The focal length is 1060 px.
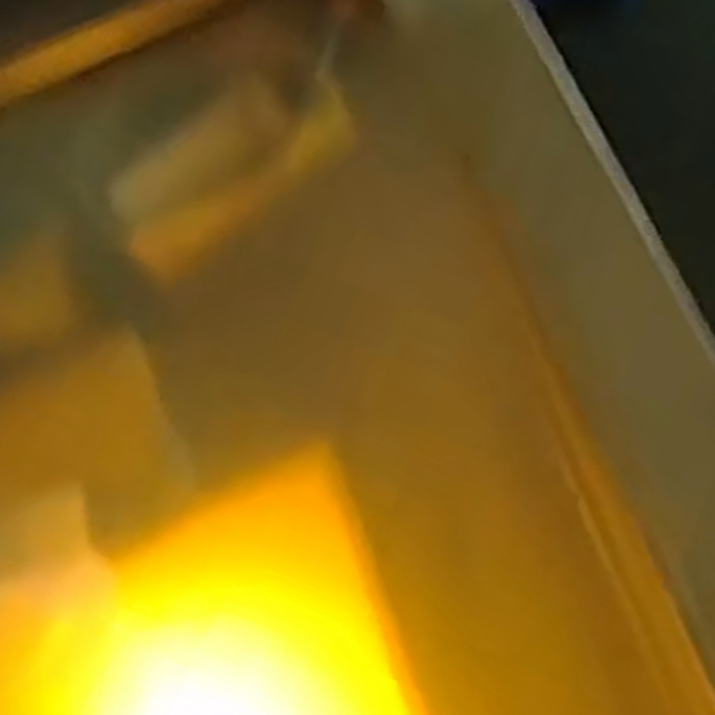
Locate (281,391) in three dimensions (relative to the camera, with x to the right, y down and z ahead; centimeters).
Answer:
(-5.0, 2.2, 75.6)

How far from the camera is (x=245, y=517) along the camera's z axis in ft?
2.311

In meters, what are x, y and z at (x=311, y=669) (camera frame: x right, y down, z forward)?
(-0.024, 0.181, 0.660)

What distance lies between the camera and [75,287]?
0.789 m

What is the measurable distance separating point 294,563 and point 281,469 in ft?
0.221

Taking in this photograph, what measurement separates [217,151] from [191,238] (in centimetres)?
6.4

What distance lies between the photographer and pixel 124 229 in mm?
772

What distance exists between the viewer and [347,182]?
0.739 meters

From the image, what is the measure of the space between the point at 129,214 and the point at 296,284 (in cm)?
12.7

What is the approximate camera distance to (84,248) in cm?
79.0

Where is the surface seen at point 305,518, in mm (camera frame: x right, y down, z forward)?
(-31, 101, 709)

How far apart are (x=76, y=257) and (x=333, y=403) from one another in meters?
0.216

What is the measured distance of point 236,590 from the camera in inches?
26.62

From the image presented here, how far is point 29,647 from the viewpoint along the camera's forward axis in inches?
27.13

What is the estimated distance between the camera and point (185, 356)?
30.54 inches

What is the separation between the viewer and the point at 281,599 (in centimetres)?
67.9

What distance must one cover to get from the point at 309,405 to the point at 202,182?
0.172 metres

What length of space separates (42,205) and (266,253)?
16.3 cm
